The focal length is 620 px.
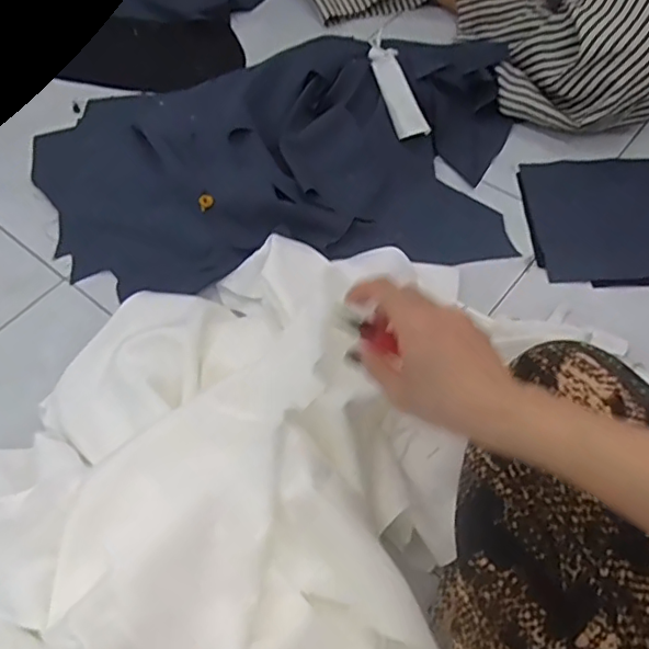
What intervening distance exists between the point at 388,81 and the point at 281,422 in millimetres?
435

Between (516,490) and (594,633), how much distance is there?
3.68 inches

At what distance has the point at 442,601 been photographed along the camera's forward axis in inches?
18.30

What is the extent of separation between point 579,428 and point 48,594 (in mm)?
362

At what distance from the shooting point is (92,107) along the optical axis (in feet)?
2.739

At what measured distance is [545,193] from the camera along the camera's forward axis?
713 millimetres

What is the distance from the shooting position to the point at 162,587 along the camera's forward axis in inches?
16.58

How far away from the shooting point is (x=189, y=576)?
0.431 metres

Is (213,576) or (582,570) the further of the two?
(213,576)

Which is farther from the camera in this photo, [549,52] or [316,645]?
[549,52]

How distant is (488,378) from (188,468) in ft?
0.792

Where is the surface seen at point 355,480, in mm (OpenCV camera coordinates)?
(24, 121, 478)

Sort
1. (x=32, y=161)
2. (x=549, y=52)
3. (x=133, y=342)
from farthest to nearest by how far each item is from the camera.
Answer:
(x=32, y=161)
(x=549, y=52)
(x=133, y=342)

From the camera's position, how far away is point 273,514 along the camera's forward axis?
46.3cm

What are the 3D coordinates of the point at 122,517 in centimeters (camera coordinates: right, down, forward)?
(-14.8, 14.2, 45.2)

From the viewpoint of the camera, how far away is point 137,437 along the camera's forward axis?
500mm

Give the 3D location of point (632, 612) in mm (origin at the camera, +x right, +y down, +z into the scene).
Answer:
(182, 170, 365)

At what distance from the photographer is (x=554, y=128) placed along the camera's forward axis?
739 mm

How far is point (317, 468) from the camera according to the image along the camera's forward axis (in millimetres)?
468

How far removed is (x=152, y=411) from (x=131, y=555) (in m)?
0.129

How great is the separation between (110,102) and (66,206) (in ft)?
0.611

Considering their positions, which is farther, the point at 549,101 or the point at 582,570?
the point at 549,101

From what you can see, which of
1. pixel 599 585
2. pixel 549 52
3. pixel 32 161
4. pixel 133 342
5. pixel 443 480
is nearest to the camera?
pixel 599 585
